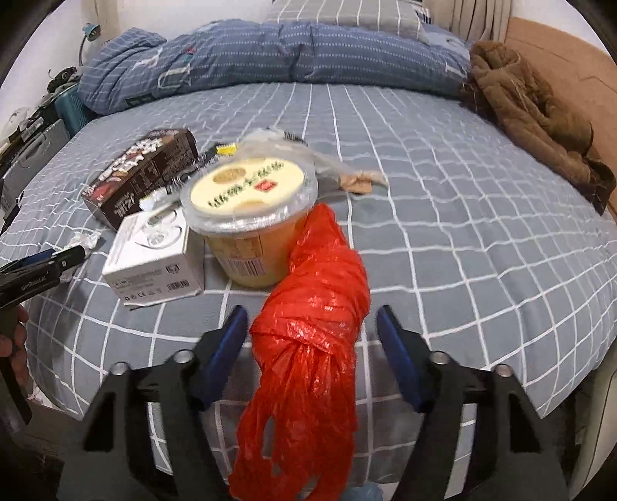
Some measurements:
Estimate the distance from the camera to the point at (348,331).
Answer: 9.4 centimetres.
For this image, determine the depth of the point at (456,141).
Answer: 34.4 centimetres.
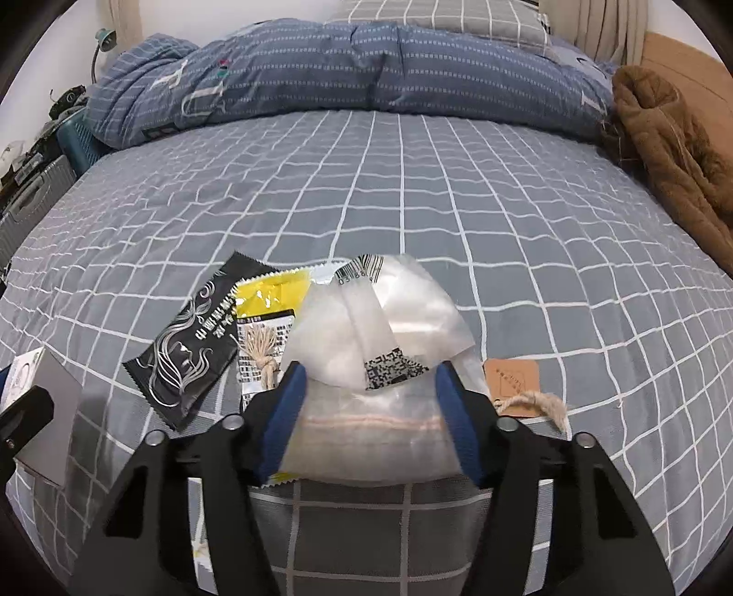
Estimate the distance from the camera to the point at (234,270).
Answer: 17.8 centimetres.
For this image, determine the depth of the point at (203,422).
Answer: 12.0 centimetres.
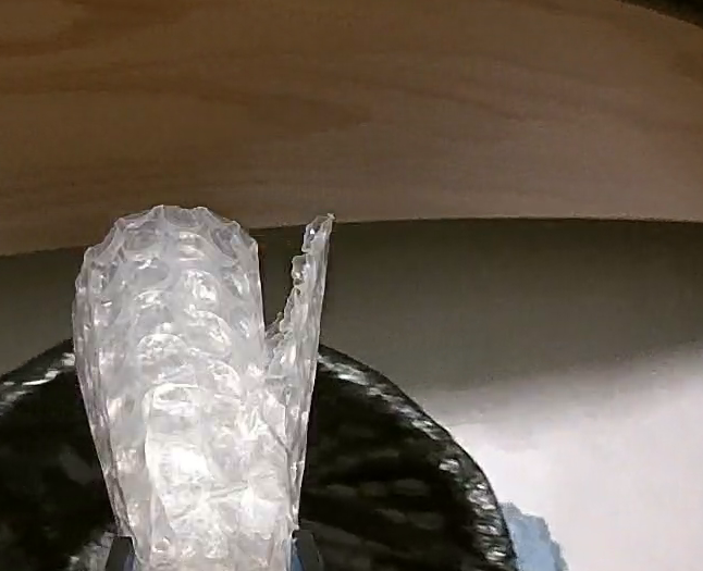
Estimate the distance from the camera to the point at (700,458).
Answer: 68.6 centimetres.
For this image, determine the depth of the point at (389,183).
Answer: 30.0 centimetres.
